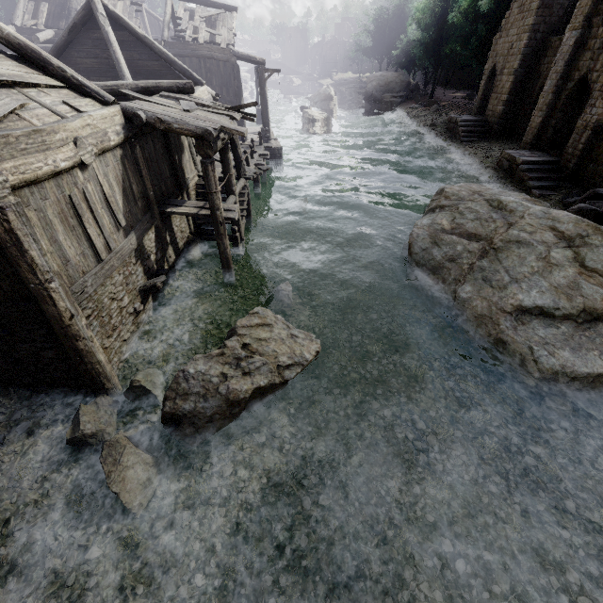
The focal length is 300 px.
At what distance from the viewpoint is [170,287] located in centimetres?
1109

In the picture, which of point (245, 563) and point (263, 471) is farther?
point (263, 471)

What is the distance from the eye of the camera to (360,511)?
604cm

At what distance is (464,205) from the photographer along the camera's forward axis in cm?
1139

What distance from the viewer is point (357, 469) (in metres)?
6.64

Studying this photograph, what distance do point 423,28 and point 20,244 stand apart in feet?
167

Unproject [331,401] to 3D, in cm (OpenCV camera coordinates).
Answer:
(78, 264, 794)

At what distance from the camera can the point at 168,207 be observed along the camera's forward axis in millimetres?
10406

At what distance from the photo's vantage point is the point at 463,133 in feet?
86.4

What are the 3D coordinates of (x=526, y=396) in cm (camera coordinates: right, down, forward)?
(602, 254, 808)

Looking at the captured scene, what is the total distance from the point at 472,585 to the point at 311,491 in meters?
3.10

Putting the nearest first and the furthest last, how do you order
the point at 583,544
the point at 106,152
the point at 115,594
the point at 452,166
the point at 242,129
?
the point at 115,594 → the point at 583,544 → the point at 106,152 → the point at 242,129 → the point at 452,166

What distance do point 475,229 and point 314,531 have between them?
10.4 m

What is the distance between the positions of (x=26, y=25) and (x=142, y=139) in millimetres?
21087

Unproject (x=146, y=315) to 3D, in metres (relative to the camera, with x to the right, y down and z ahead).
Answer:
(-4.94, 0.44, 9.62)

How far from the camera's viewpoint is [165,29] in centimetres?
2148

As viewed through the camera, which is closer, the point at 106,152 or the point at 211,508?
the point at 211,508

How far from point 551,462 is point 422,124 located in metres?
35.9

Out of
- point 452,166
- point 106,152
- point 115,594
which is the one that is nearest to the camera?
point 115,594

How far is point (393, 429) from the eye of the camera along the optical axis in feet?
24.3

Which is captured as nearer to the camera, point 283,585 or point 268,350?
point 283,585

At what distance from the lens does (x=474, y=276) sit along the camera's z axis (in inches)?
391

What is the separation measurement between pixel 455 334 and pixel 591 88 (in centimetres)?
1808
